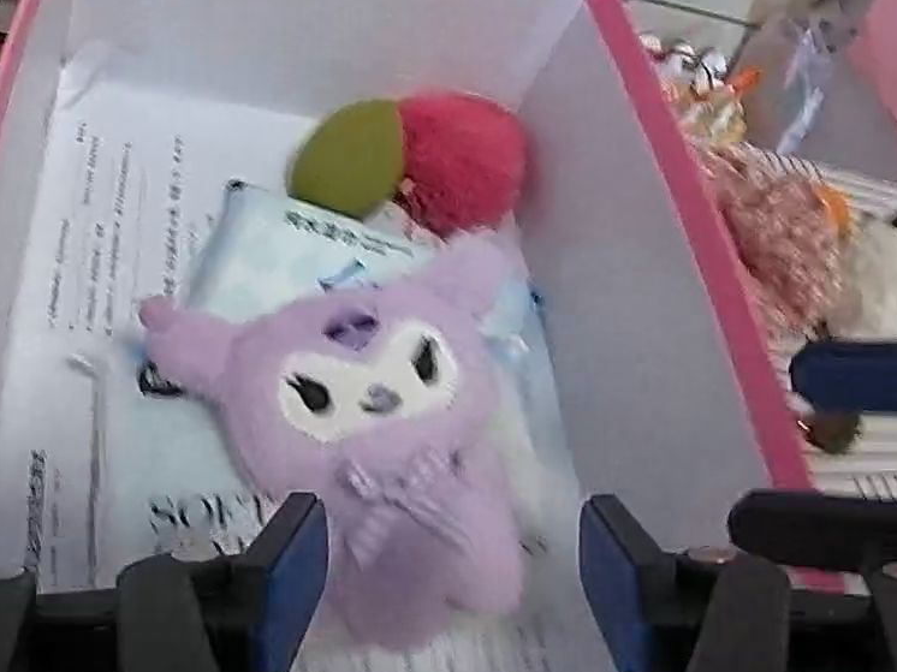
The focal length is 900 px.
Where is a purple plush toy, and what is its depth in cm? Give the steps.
Location: (363, 397)
Edges: (324, 292), (395, 647)
Apparent size = √((395 − 324)² + (647 − 292)²) = 362 px
True size ≈ 9.9 cm
Distance = focal length × true size ÷ apparent size = 900 × 9.9 ÷ 362 = 24.6 cm
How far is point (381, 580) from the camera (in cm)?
22.2
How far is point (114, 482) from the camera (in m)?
0.234
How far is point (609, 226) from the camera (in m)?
0.309
